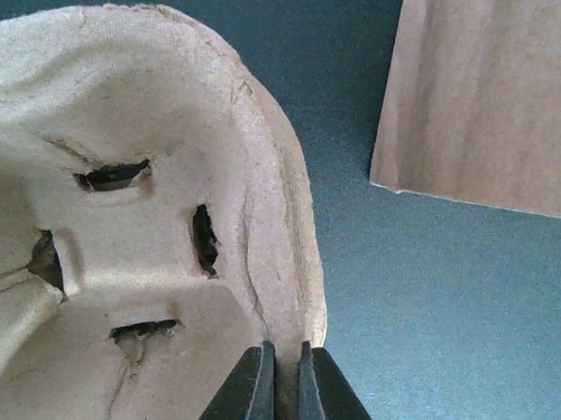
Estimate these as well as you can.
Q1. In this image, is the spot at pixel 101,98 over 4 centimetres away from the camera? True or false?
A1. true

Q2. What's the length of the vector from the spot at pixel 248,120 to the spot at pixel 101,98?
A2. 3.5 centimetres

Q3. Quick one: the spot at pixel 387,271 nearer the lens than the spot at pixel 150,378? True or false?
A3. false

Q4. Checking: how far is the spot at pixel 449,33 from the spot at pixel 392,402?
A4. 13.8 centimetres

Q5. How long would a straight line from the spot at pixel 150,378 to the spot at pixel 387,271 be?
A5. 9.4 centimetres

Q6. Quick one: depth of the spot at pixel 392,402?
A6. 17.5 centimetres

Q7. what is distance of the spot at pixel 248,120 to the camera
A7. 8.1 centimetres

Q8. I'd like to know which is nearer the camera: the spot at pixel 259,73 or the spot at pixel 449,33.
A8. the spot at pixel 449,33

